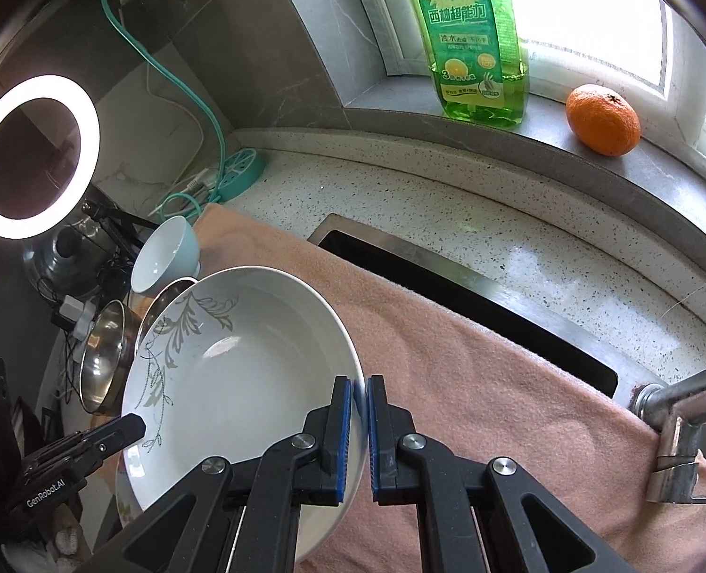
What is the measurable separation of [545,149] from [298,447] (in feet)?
0.929

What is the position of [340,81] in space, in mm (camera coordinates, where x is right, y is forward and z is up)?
(-17, 302, 261)

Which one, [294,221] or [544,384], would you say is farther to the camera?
[294,221]

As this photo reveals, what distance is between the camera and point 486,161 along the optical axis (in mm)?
253

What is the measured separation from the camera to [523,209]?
260 mm

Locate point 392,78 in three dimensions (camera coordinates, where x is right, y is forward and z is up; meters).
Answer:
(0.055, 0.338, 0.300)

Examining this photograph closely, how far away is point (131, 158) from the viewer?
0.406 m

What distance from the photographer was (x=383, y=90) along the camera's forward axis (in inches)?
12.77

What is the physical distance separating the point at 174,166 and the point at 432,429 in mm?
634

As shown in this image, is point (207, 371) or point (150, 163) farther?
point (150, 163)

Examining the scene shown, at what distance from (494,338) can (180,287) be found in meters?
0.278

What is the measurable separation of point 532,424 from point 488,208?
0.727ft

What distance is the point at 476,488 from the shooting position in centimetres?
5.7

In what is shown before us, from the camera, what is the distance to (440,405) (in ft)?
0.574

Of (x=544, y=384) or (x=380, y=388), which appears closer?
(x=380, y=388)

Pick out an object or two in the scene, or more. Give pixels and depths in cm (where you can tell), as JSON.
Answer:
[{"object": "orange", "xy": [603, 119]}, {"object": "green soap bottle", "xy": [474, 52]}, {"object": "speckled counter", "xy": [450, 198], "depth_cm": 30.5}]

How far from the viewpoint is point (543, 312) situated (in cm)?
20.9

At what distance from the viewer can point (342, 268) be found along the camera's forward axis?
10.10 inches
